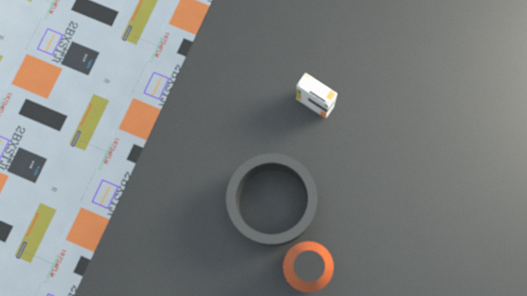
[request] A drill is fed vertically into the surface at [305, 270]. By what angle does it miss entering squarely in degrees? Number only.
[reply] 0
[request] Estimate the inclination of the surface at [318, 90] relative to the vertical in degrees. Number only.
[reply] 90
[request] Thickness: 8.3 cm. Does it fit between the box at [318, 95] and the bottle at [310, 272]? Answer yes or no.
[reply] Yes.
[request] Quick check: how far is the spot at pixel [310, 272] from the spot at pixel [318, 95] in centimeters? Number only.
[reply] 19.4
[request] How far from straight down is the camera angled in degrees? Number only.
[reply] 12
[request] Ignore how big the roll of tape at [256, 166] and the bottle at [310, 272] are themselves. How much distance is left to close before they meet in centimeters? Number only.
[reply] 0.8
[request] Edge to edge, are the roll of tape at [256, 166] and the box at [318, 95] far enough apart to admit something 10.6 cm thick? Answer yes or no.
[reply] No.
